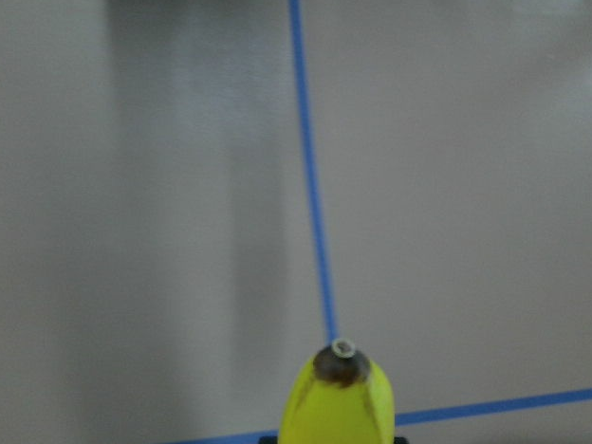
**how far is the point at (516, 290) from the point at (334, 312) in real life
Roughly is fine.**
Approx. 159 mm.

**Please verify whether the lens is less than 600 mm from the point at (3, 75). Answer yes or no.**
Yes.

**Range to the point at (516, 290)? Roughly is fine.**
Approx. 375 mm.

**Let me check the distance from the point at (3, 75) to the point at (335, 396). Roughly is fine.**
Approx. 382 mm.

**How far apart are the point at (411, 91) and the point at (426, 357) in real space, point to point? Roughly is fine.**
Approx. 227 mm.

